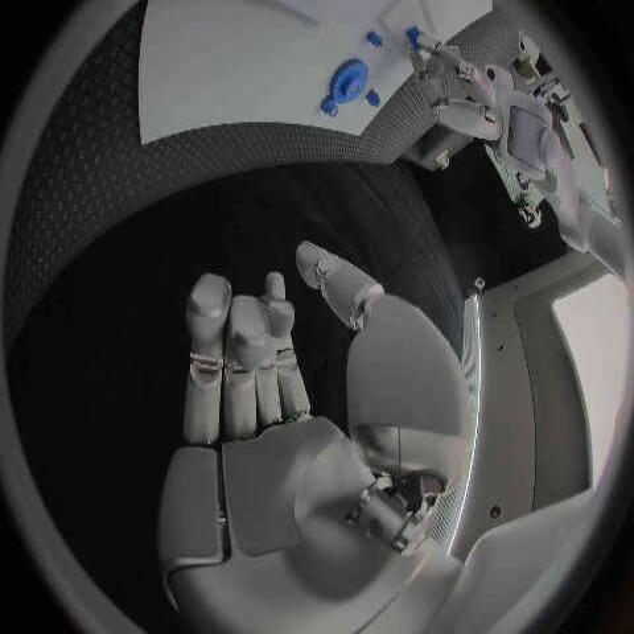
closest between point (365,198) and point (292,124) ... point (292,124)
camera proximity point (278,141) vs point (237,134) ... point (237,134)
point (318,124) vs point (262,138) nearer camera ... point (262,138)
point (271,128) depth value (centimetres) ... 18.3
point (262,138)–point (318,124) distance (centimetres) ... 10.3
